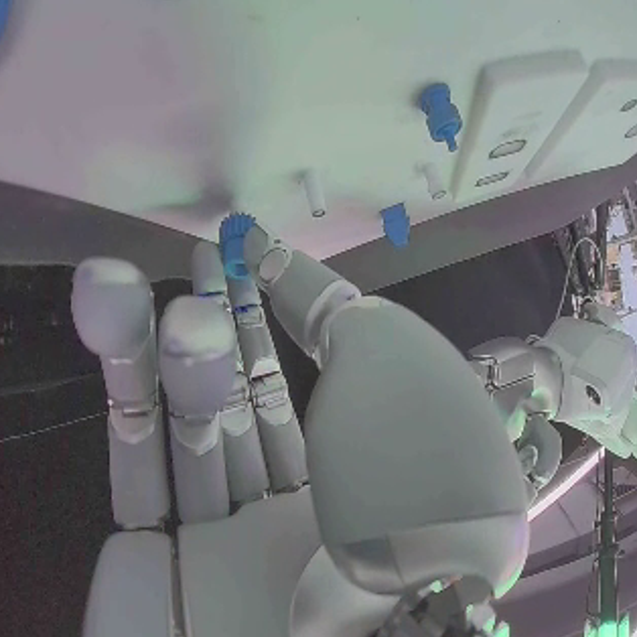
Say the depth of the spot at pixel (433, 78). In centimetres, please. Just the number.
8.9
In this picture, how far from the camera is the spot at pixel (165, 169)? In centimetres, please. Just the number.
10.1
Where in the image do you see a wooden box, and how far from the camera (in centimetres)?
No wooden box in view.
